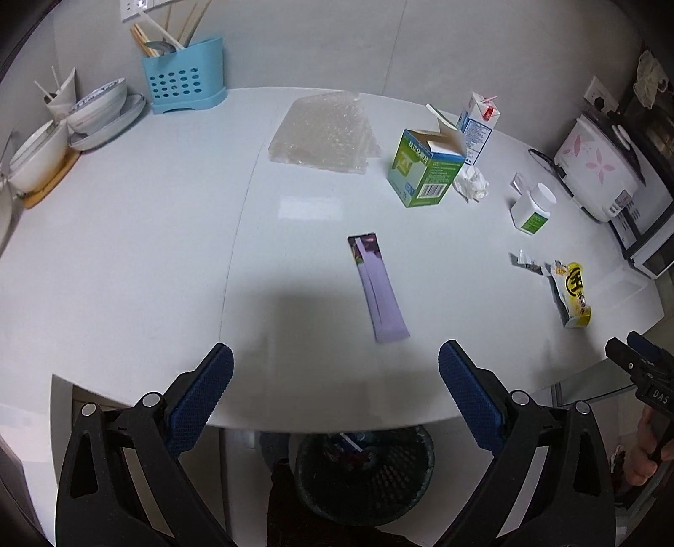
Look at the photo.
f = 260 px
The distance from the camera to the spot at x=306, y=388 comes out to 17.5 centimetres.
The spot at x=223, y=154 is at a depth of 28.8 centimetres.
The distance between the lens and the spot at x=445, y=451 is 84.1 centimetres.
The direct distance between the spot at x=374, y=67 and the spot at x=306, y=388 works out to 53.5 centimetres.
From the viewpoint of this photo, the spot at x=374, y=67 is 37.9 centimetres away.
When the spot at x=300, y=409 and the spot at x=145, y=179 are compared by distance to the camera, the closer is the spot at x=300, y=409.
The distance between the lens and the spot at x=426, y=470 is 40.6 centimetres.
